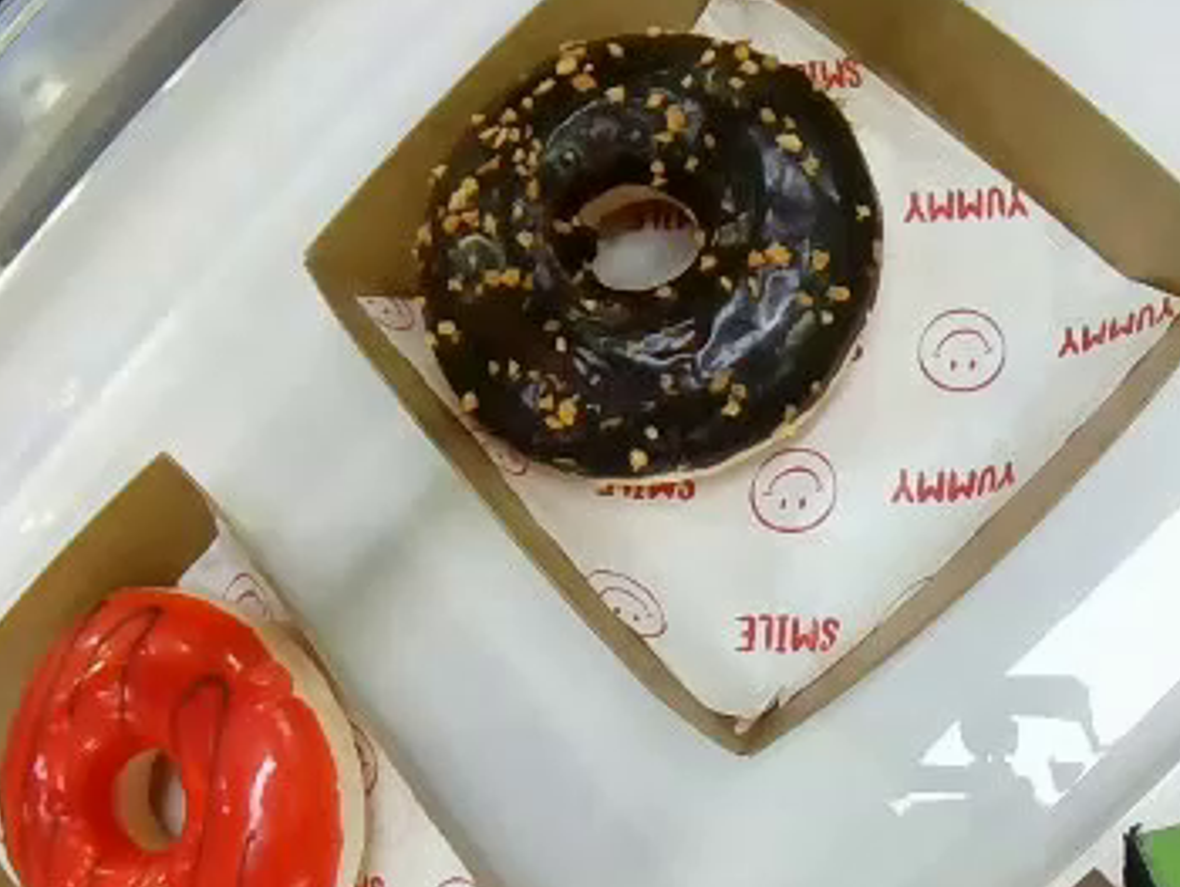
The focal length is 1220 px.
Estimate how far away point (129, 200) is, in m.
0.290
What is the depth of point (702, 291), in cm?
22.2
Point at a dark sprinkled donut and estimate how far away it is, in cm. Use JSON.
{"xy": [672, 376], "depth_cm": 22.0}
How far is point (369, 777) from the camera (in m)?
0.239
